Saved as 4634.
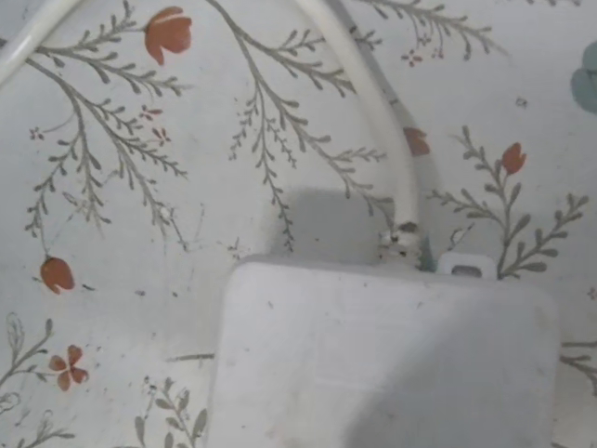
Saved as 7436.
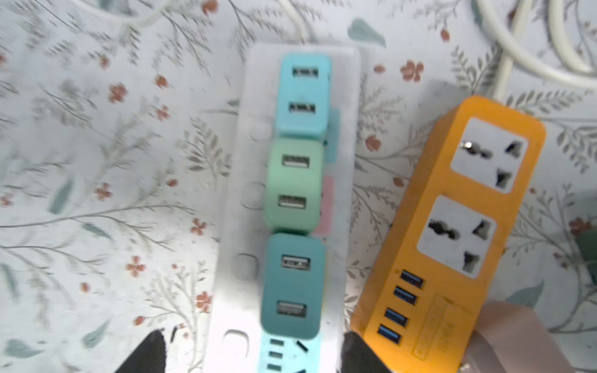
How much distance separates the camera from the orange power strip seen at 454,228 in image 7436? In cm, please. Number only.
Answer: 17.2
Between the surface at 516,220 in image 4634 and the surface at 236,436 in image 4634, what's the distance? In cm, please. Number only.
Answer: 8.8
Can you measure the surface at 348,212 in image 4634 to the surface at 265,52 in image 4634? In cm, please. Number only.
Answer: 5.1
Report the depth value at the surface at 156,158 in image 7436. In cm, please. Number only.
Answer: 20.2
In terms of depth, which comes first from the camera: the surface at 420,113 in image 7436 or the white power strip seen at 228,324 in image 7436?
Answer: white power strip seen at 228,324 in image 7436
